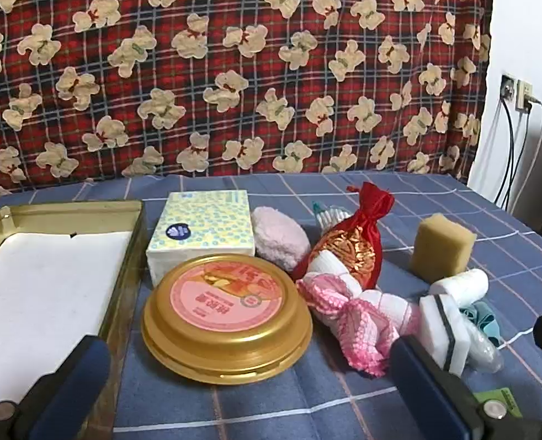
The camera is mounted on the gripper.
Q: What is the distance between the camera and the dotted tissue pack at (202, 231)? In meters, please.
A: 0.291 meters.
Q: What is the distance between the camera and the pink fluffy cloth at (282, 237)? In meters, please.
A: 0.313 meters.
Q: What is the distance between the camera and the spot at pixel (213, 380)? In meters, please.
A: 0.175 meters.
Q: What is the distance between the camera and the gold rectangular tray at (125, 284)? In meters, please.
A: 0.237 meters.
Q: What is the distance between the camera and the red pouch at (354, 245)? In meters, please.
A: 0.283 meters.
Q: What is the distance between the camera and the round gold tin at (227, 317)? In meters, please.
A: 0.198 meters.
